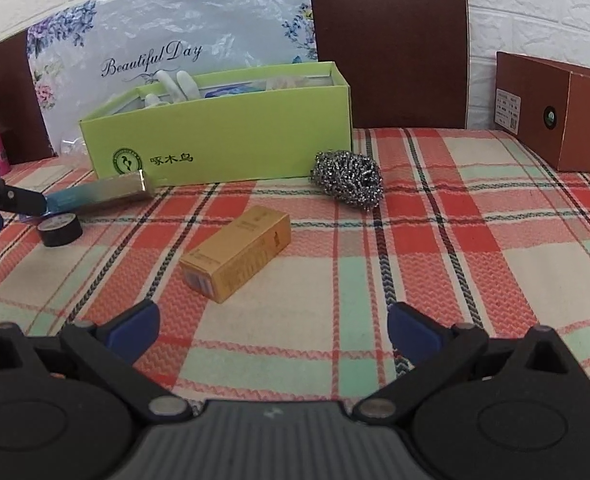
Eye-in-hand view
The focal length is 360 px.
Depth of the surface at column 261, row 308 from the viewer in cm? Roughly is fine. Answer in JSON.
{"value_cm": 21}
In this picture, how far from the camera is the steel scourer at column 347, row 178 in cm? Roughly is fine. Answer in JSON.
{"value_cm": 28}
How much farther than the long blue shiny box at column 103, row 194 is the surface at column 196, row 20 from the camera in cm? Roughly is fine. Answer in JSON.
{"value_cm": 11}
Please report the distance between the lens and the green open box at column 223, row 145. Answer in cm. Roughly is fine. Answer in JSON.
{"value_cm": 33}
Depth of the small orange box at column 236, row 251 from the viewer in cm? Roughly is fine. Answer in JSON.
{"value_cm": 22}
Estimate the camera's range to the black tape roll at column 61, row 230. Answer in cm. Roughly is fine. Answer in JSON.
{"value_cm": 27}
